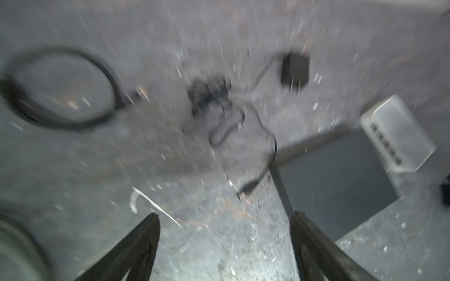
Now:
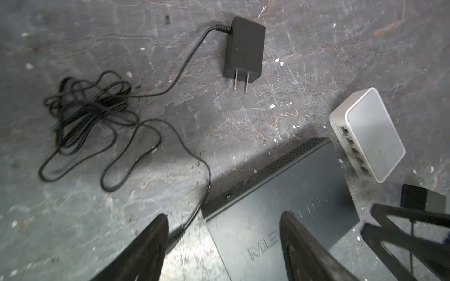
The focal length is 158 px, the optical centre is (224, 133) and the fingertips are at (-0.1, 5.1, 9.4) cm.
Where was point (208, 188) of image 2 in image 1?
[274, 154]
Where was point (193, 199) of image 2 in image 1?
[263, 161]
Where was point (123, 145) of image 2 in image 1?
[222, 120]
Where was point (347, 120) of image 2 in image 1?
[375, 117]
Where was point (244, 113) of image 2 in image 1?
[296, 109]
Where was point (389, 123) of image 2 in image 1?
[414, 123]
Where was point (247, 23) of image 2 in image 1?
[298, 55]
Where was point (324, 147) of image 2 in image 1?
[359, 135]
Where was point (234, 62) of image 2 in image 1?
[292, 75]
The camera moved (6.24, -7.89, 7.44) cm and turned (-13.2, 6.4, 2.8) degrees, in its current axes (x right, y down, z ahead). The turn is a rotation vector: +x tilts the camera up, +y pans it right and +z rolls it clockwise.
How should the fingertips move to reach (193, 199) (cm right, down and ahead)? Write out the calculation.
Same point in image 1: (263, 161)
Lens distortion: small
With the camera's turn undone = (263, 161) rotated by (13.2, -6.4, -2.8) degrees = (245, 123)
Disparity in y = 123 - 199 = -76 px
Pixels from centre = 123 - 133 = -10 px
Depth = (focal length * move down - pixels from centre * move ahead) / disparity = (158 * (-7.89) - (-10) * 7.44) / (-76) = (-1246.62 - (-74.4)) / (-76) = -1172.22 / (-76) = 15.4 cm
Right of the camera ~ -3.0 cm
Down from the camera ~ 6.1 cm
Offset = (right, down, depth) - fingertips = (-3.0, 6.1, 15.4) - (-0.1, 5.1, 9.4) = (-2.9, 1.0, 6.0) cm
Would closing now pinch that exact spot? no
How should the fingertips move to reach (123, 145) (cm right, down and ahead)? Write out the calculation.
Same point in image 1: (222, 120)
Lens distortion: small
With the camera's turn undone = (222, 120) rotated by (13.2, -6.4, -2.8) degrees = (202, 82)
Disparity in x = 202 - 123 = 79 px
Pixels from centre = 202 - 224 = -22 px
Depth = (focal length * move right - pixels from centre * move ahead) / disparity = (158 * 6.24 - (-22) * 7.44) / 79 = (985.92 - (-163.68)) / 79 = 1149.6 / 79 = 14.6 cm
Right of the camera = (x - centre x) * depth / focal length = (123 - 224) * 14.6 / 158 = -9.3 cm
Down from the camera = (y - centre y) * depth / focal length = (145 - 133) * 14.6 / 158 = 1.1 cm
Offset = (right, down, depth) - fingertips = (-9.3, 1.1, 14.6) - (-0.1, 5.1, 9.4) = (-9.2, -4.0, 5.2) cm
Would closing now pinch that exact spot? no
